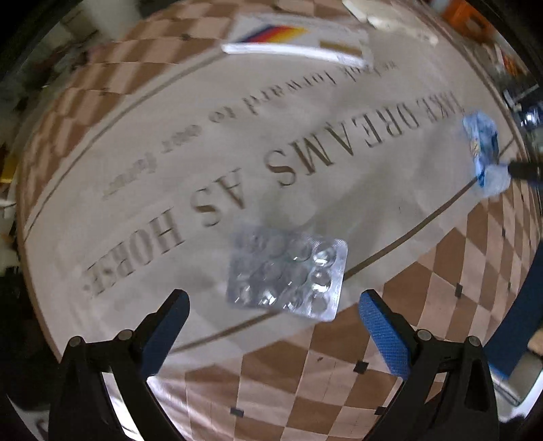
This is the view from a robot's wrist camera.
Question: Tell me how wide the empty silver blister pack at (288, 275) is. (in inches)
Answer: About 2.8 in

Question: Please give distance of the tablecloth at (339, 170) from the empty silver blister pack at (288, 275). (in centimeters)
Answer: About 7.7 cm

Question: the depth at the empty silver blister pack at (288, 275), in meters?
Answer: About 0.126 m

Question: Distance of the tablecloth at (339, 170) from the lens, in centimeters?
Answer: About 12.9 cm

